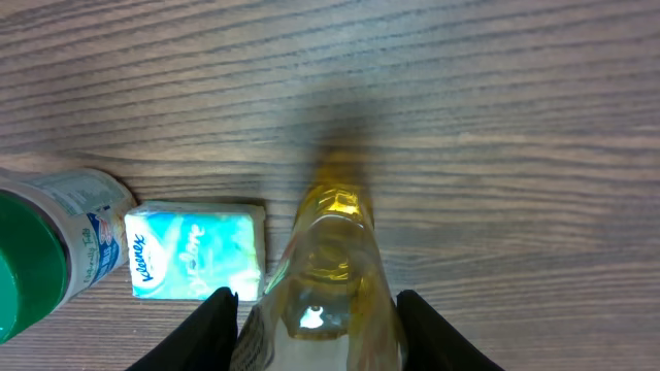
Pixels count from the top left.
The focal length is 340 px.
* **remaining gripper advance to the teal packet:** 7.8 centimetres.
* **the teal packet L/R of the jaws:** Left.
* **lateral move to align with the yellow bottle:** 0.1 centimetres to the left.
